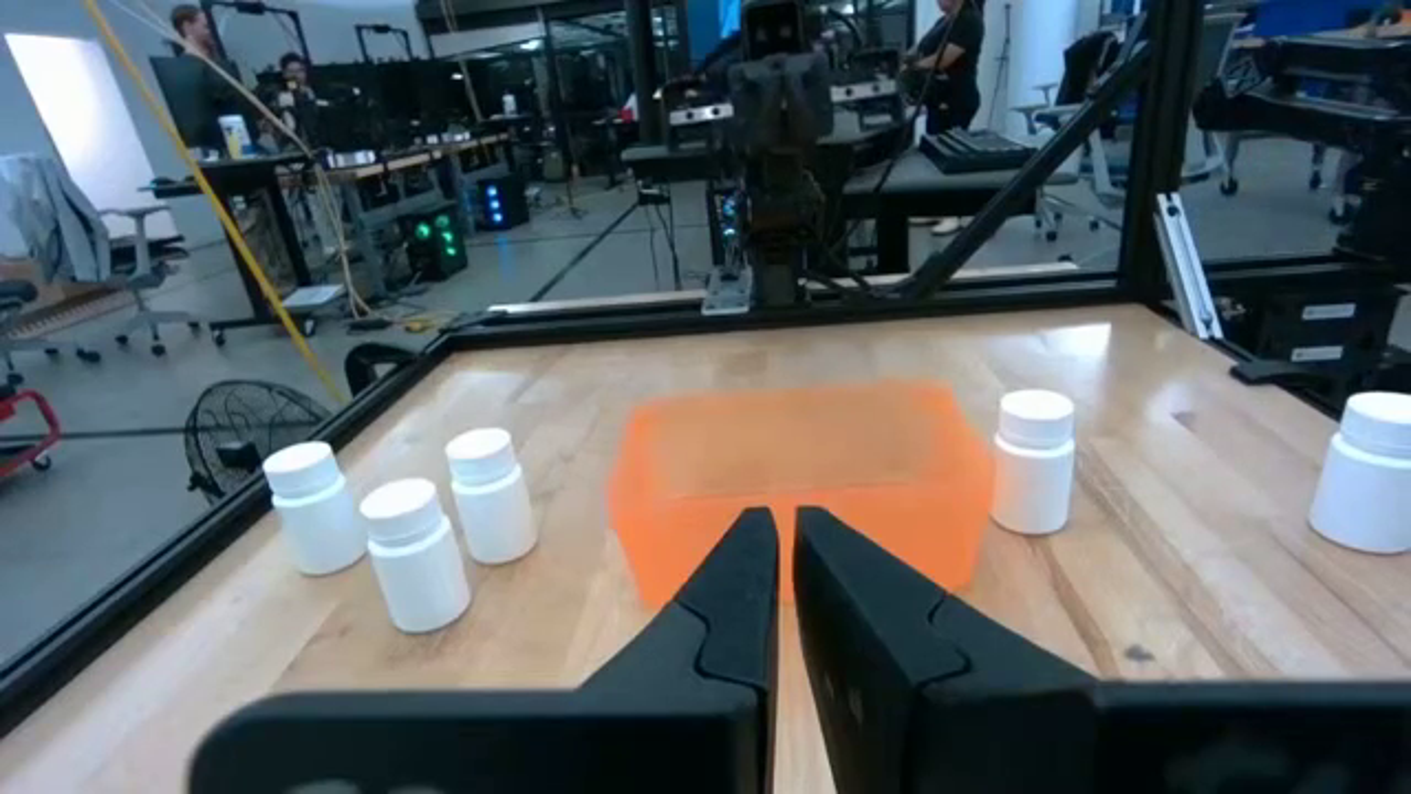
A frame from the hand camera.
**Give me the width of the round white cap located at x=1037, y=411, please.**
3.6 cm

